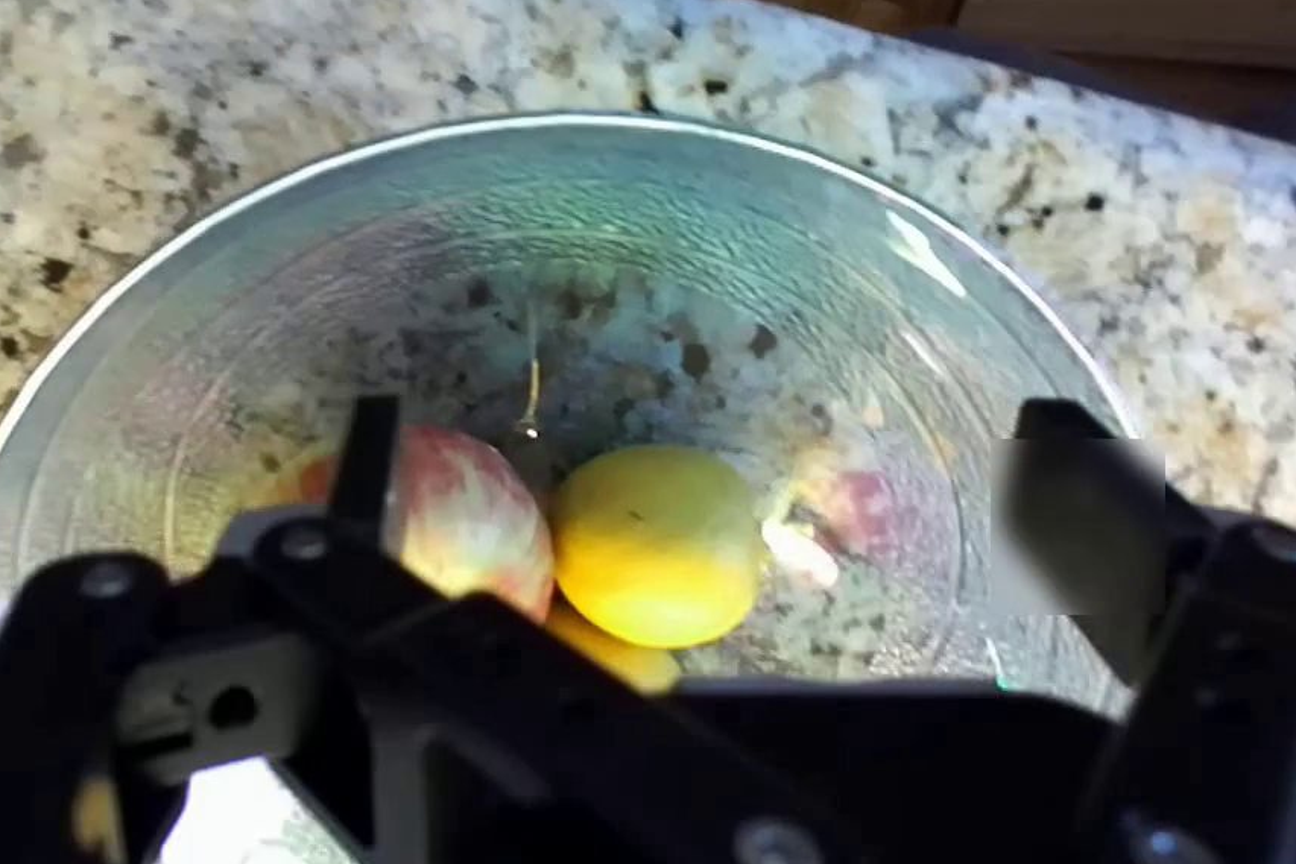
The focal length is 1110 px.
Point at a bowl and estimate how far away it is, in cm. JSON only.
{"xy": [453, 280], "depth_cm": 33.5}
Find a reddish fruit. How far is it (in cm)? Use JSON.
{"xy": [467, 533], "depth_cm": 28.0}
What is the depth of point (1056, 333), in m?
0.24
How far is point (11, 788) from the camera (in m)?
0.08
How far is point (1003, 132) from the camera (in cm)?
32.7
